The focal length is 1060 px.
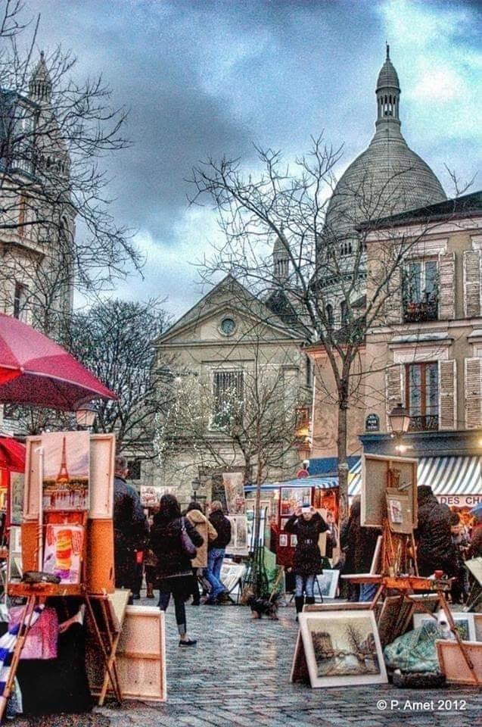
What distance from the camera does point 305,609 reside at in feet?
29.1

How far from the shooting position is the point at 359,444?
35.9 m

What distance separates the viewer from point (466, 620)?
9.27 m

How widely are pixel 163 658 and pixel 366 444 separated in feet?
85.2

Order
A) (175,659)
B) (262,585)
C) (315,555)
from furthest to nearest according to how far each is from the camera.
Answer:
(262,585)
(315,555)
(175,659)

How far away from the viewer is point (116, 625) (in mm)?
7840

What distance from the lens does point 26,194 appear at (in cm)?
1477

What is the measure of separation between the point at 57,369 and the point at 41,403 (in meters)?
1.88

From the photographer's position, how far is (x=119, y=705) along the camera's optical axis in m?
7.71

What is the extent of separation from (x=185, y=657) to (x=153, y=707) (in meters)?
3.13

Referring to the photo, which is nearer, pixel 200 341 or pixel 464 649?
pixel 464 649

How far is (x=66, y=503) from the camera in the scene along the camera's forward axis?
7473mm

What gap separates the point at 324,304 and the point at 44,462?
14.3m

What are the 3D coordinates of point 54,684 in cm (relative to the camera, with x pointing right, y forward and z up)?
(-129, 738, -223)

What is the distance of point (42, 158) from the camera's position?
14852 millimetres

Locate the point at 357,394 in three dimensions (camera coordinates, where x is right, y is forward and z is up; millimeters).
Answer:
(3479, 31703, -937)

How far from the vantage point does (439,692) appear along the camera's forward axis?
8.42 m

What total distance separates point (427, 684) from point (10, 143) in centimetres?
893

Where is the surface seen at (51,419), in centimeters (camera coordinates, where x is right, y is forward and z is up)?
(-589, 3294, -172)

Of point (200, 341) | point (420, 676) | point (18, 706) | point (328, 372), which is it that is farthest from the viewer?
point (200, 341)

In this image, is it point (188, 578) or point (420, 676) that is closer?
point (420, 676)

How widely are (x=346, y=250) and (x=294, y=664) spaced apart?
18.5m

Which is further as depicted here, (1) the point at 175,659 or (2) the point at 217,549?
(2) the point at 217,549
